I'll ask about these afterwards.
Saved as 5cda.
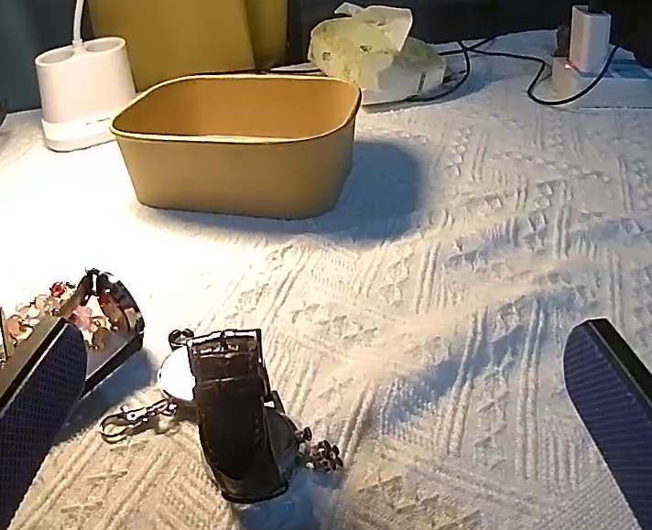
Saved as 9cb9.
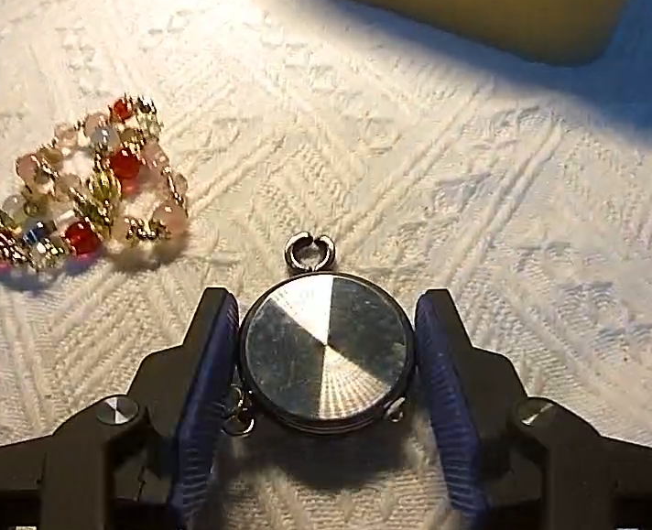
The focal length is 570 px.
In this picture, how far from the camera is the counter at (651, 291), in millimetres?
Close to 134 mm.
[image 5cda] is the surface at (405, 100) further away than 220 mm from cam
Yes
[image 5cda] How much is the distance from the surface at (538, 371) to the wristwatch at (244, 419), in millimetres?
Around 140 mm.
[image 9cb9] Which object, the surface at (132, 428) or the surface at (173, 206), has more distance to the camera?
My answer is the surface at (173, 206).
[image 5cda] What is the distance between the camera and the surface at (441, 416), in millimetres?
225 mm from the camera.
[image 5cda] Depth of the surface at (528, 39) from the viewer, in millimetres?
The camera is 634 mm from the surface at (528, 39).
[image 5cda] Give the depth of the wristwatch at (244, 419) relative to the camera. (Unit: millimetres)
Around 161 mm.
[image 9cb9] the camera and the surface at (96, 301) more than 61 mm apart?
Yes
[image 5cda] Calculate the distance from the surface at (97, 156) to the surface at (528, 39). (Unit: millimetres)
Close to 525 mm.
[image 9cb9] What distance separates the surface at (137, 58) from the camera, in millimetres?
The depth is 199 mm.
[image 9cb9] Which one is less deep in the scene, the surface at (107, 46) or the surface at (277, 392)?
The surface at (277, 392), I think.
